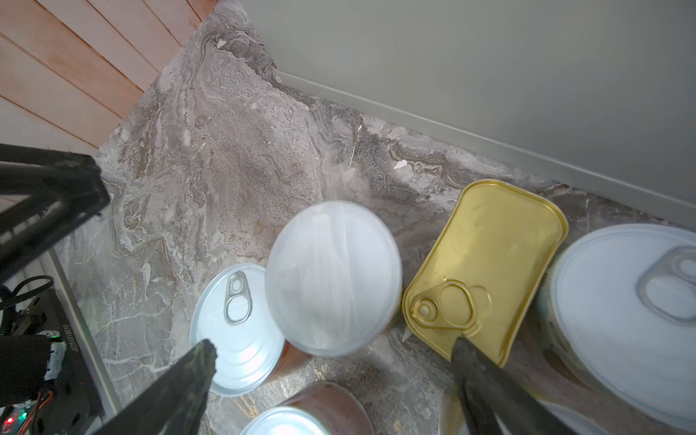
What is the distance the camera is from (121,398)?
0.786ft

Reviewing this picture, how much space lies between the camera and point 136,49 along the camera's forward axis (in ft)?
1.514

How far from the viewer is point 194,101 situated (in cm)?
37.7

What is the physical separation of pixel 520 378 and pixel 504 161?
14.6 cm

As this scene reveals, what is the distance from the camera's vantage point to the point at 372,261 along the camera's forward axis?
0.396ft

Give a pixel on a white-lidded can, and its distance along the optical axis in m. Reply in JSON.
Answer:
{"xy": [331, 278], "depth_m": 0.125}

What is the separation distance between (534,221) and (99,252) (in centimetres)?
47.0

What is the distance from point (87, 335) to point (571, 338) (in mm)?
435

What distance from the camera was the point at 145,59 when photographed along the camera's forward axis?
0.477 meters

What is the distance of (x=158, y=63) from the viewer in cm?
49.5

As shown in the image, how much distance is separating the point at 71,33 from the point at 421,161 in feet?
1.898

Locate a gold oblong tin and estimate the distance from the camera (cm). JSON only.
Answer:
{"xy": [489, 259], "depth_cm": 13.9}

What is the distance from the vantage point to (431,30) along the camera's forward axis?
0.484ft

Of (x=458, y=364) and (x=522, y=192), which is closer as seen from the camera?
(x=458, y=364)

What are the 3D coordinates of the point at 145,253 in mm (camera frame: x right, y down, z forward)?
(-227, 47, 298)

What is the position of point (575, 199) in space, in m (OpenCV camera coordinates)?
(0.177, -0.009, 0.175)

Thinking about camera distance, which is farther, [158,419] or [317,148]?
[317,148]

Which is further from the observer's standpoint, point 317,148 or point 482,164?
point 317,148

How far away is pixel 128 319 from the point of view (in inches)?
10.68

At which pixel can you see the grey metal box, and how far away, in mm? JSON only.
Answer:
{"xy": [489, 75], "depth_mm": 149}
